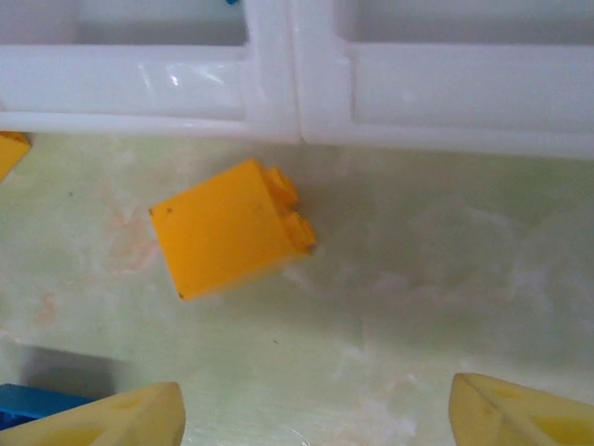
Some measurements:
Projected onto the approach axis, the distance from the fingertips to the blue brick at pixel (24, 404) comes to 3.6 cm.
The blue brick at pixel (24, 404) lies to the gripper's left.
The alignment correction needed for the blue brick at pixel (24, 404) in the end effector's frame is 10.7 cm to the left and 4.2 cm down.
